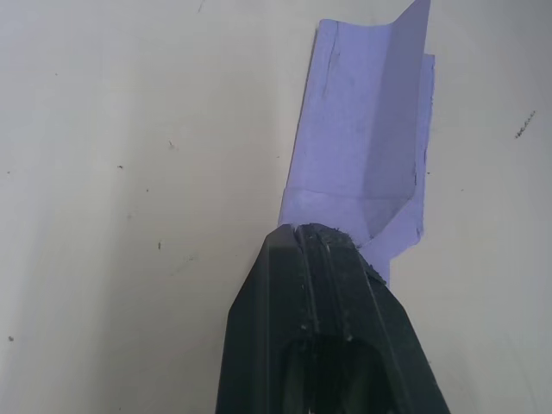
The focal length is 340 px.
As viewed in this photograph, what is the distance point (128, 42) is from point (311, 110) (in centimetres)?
6.9

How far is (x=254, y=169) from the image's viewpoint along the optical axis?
10.5cm

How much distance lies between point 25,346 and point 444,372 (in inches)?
4.16

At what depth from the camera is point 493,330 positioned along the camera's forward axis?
0.092 meters

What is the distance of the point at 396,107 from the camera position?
0.377 ft

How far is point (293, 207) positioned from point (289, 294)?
0.043m

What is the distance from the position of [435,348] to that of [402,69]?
0.293 ft

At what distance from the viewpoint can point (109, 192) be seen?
0.099 meters

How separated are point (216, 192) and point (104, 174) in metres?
0.034

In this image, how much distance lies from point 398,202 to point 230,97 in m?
0.064

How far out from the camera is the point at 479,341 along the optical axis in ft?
0.297

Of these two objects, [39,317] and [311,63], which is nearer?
[39,317]

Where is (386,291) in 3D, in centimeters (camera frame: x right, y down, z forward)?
(2.2, 1.8, 6.9)

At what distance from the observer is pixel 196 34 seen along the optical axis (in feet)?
0.401

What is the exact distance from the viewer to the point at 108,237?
0.095 meters

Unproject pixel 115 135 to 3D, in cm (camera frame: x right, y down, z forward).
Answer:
(-5.1, -2.1, 10.6)

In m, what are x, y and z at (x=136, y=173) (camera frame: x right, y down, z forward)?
(-0.042, -0.009, 0.102)

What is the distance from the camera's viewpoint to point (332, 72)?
0.399 feet

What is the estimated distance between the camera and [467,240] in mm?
98
